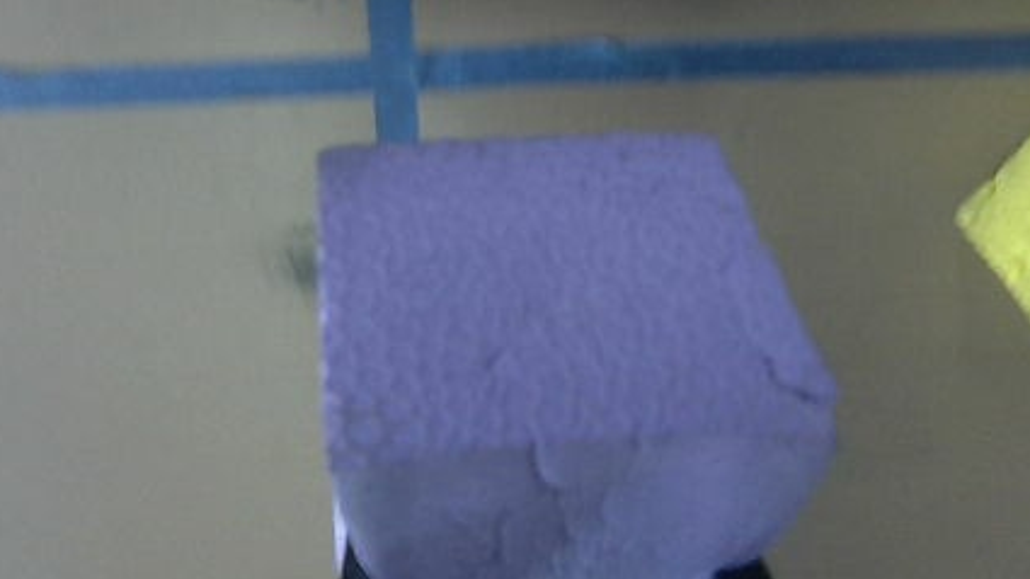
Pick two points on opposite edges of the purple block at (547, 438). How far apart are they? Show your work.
Actual size ≈ 5.5 cm
Opposite edges: (329, 450), (835, 424)
Size in pixels = √((835 − 329)² + (450 − 424)²) = 507 px
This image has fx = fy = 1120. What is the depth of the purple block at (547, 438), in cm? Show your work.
Distance from the camera = focal length × actual size / size in pixels = 1120 × 5.5 / 507 = 12.1 cm
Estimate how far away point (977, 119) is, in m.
0.27
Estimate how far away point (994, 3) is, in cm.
25.7
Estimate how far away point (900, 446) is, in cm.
32.2
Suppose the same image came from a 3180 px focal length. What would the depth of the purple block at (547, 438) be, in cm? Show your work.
Distance from the camera = focal length × actual size / size in pixels = 3180 × 5.5 / 507 = 34.5 cm
